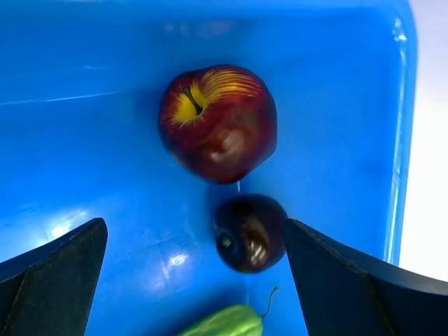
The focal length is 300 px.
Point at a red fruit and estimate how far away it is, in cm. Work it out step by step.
Pixel: (217, 122)
Edges: (159, 124), (276, 124)
Apparent size = 276 - 159 = 117 px
True size ≈ 7.5 cm
Distance from the camera = focal length · true size / apparent size = 300 · 7.5 / 117 = 19.2 cm
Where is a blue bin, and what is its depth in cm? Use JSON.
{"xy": [58, 82], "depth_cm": 19.0}
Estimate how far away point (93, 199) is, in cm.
21.7
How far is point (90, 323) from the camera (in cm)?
23.5
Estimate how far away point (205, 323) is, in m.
0.263
